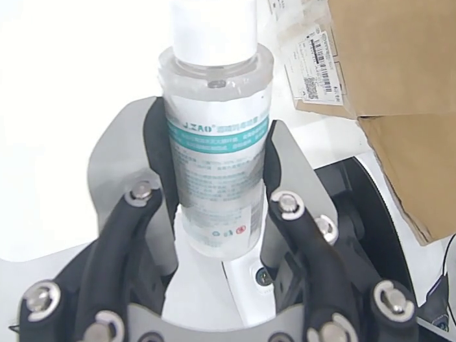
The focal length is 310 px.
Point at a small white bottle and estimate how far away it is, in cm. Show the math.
Position in the image: (215, 74)
Opposite edges: (160, 66), (272, 66)
Size in pixels = 272 - 160 = 112 px
Actual size ≈ 3.7 cm
Distance = focal length · actual size / size in pixels = 310 · 3.7 / 112 = 10.2 cm
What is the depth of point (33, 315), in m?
0.066
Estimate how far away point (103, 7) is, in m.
0.398
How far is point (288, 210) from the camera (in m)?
0.087
